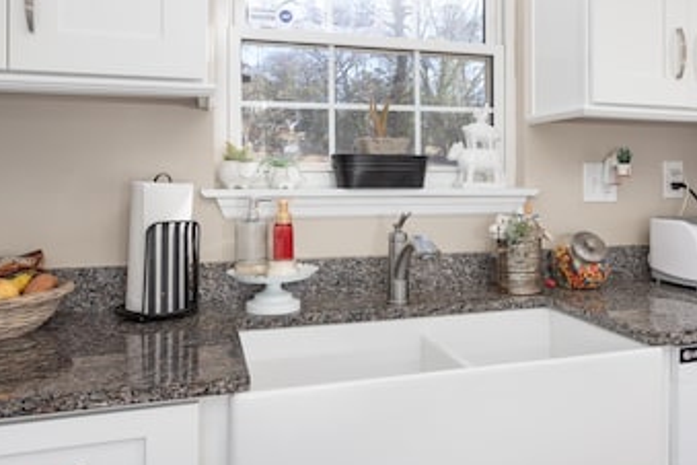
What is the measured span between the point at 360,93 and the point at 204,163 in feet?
1.68

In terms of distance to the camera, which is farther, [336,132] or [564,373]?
[336,132]

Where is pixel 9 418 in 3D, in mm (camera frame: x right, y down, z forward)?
(-509, 282, 1146)

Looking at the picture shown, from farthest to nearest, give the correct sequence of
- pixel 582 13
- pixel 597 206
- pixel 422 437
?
pixel 597 206 → pixel 582 13 → pixel 422 437

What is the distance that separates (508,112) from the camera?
6.99 ft

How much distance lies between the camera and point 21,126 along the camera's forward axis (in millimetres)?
1807

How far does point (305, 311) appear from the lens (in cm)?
174

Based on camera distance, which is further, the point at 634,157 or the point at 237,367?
the point at 634,157

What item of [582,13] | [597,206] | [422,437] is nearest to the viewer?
[422,437]

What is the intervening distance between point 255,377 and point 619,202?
1293 millimetres

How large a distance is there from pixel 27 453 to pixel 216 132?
101 cm

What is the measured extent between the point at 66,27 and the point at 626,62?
1.38m

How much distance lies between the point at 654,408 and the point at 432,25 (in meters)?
1.33

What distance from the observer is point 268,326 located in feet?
5.47

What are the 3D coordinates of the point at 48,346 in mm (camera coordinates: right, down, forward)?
(-590, 226, 1485)

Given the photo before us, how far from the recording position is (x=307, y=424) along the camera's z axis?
1233mm

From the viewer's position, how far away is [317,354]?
1.73 metres

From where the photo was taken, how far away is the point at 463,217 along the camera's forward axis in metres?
2.06

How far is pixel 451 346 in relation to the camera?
1805mm

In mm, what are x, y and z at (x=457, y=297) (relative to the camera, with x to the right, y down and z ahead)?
(312, 182, 1901)

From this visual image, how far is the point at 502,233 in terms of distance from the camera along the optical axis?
6.43 ft

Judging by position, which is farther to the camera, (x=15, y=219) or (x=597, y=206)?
(x=597, y=206)

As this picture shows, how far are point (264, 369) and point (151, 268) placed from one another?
1.17 ft
